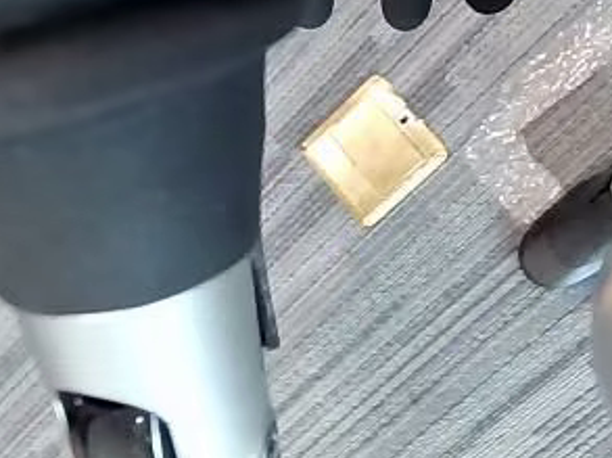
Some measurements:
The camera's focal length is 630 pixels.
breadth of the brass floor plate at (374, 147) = 11.0 cm
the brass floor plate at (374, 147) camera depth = 61.4 cm
